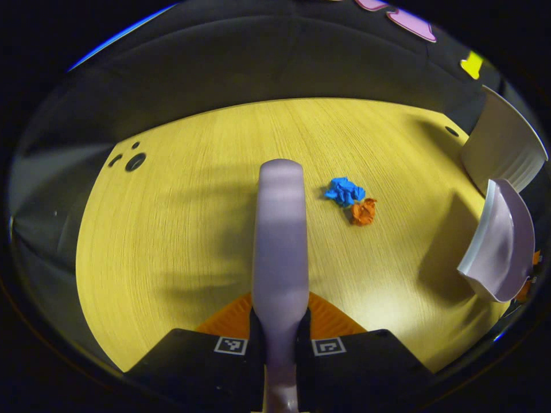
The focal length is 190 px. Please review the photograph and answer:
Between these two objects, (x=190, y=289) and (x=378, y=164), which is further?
(x=378, y=164)

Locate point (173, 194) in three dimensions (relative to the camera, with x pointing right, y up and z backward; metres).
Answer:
(-0.147, 0.021, -0.236)

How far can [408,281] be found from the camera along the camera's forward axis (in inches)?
6.26

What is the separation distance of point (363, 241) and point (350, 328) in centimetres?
13.1

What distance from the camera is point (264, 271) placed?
0.11 m

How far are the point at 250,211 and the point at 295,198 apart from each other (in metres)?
0.10

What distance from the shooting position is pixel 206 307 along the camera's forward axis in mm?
162

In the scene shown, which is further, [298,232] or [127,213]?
[127,213]

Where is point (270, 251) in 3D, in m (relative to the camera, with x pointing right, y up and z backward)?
(-0.003, -0.032, -0.112)

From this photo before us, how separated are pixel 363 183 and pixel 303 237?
0.16 metres

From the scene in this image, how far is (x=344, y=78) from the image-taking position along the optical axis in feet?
0.94

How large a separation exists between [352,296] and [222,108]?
0.45m

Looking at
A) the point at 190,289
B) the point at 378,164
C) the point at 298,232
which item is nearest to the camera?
the point at 298,232

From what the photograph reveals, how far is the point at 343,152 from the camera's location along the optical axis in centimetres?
25.9

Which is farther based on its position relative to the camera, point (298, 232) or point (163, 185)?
point (163, 185)

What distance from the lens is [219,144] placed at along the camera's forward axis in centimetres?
28.2

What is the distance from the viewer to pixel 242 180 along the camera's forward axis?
0.24 m

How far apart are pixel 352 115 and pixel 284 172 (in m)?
0.30

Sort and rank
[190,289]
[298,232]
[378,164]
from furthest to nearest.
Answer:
[378,164] → [190,289] → [298,232]

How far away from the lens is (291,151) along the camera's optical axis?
26.4 centimetres

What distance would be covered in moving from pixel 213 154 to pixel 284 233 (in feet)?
0.71

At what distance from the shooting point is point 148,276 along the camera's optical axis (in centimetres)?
17.5

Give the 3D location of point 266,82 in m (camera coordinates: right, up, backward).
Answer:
(-0.021, 0.286, -0.294)
